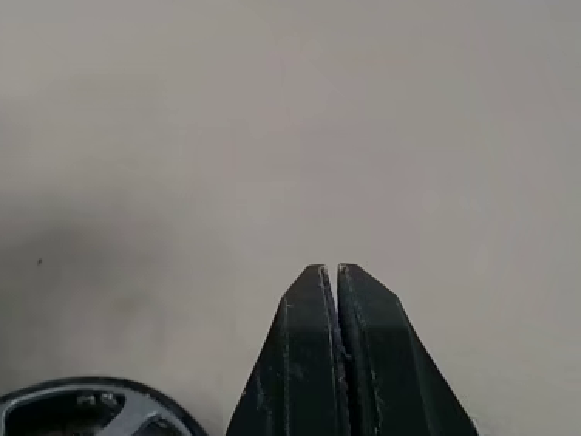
> please estimate depth for point (x=354, y=433)
Roughly is fine. Answer in a sentence.
Its depth is about 3 inches.
> which is deeper point (x=118, y=195) or point (x=163, y=331)
Answer in a sentence.
That's point (x=118, y=195).
> Report the depth value at point (x=47, y=232). Roughly is fine. Tell me briefly.
Roughly 8 inches.
> Tell me how far into the scene point (x=166, y=353) sits, measured from the camera. Roughly is fine. Answer in a sentence.
The depth is 7 inches.
> How far back from the lens is point (x=170, y=334)? Roughly is fine. Tell me briefly.
Depth: 7 inches.
> how far between point (x=30, y=314) and point (x=118, y=195)
Roughly is fine. Tell me briefly.
Best guess: 2 inches.
